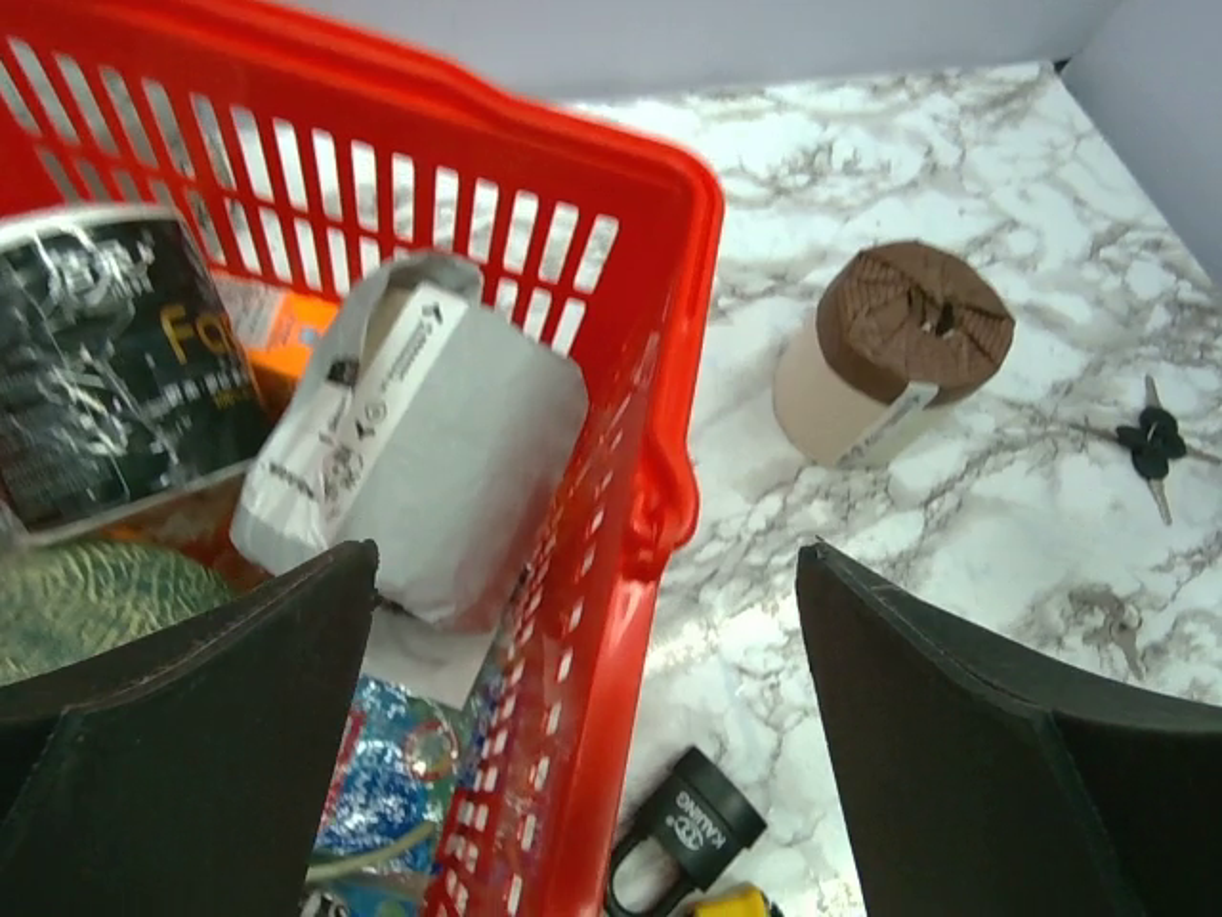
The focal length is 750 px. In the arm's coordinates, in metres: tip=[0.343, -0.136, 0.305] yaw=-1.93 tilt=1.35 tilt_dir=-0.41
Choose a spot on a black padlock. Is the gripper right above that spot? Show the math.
Black padlock: pixel (697, 816)
Spot straight below the gripper: (519, 696)
Gap right in the picture: about 0.103 m
Gap up in the picture: about -0.037 m
Picture right, in the arm's axes = (cos(yaw), sin(yaw)) = (cos(-1.93), sin(-1.93)) = (-0.352, -0.936)
Picture up, in the arm's axes = (-sin(yaw), cos(yaw)) = (0.936, -0.352)
Move = gap right * picture right + gap up * picture up = 0.103 * (-0.352, -0.936) + (-0.037) * (0.936, -0.352) = (-0.071, -0.083) m
Goal = tip + move = (0.343, -0.136) + (-0.071, -0.083) = (0.272, -0.219) m
Length of the move = sqrt((-0.071)^2 + (-0.083)^2) = 0.109 m
Lined up (within 0.02 m)? 0.109 >= 0.02, so no
